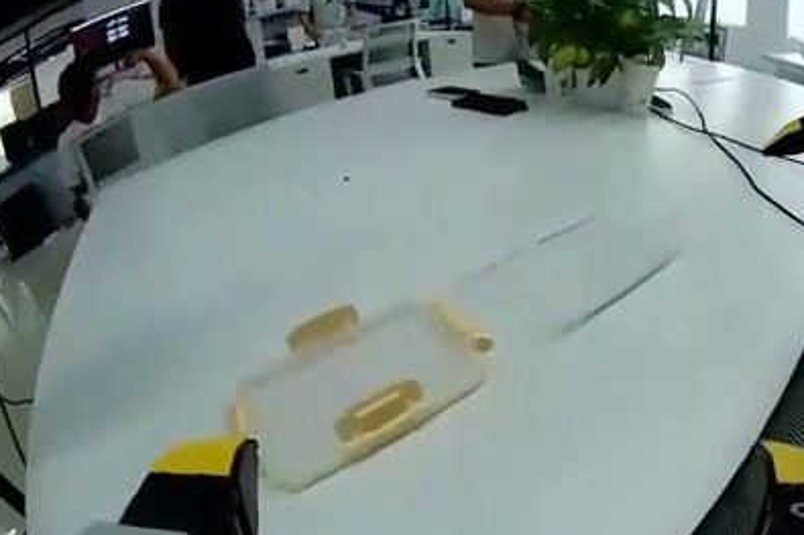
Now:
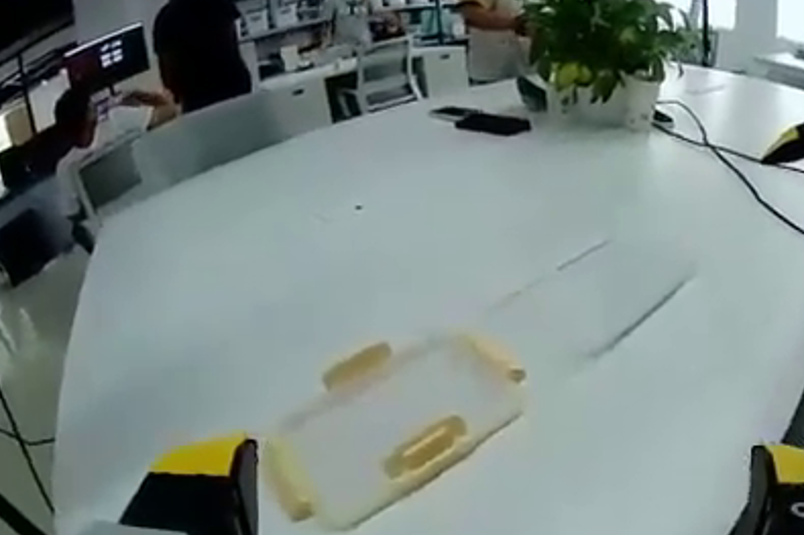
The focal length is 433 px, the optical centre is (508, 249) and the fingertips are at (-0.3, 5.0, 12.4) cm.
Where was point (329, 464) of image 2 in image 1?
[283, 423]
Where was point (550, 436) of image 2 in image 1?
[514, 407]
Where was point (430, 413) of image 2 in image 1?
[387, 378]
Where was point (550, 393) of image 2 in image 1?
[519, 364]
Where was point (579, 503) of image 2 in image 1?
[540, 479]
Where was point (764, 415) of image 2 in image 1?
[746, 401]
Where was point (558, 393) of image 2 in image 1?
[527, 365]
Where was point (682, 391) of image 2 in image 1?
[660, 370]
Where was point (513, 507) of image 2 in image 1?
[469, 479]
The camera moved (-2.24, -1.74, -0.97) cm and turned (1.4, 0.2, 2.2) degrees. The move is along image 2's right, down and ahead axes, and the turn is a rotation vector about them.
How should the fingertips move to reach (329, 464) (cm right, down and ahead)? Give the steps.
Match in image 1: (283, 423)
Lens distortion: too large to triangulate
Depth ≈ 25.6 cm
Right of the camera ≈ -12.5 cm
Down from the camera ≈ 15.1 cm
From the fingertips = (right, down, depth) − fingertips = (-12.5, 15.1, 25.6) − (-0.3, 5.0, 12.4) = (-12.2, 10.1, 13.2) cm
Is that point where the fingertips would close? no
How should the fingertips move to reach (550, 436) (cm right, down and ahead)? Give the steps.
Match in image 1: (514, 407)
Lens distortion: too large to triangulate
Depth ≈ 27.7 cm
Right of the camera ≈ 2.9 cm
Down from the camera ≈ 12.9 cm
From the fingertips = (right, down, depth) − fingertips = (2.9, 12.9, 27.7) − (-0.3, 5.0, 12.4) = (3.2, 7.9, 15.3) cm
Is that point where the fingertips would close? no
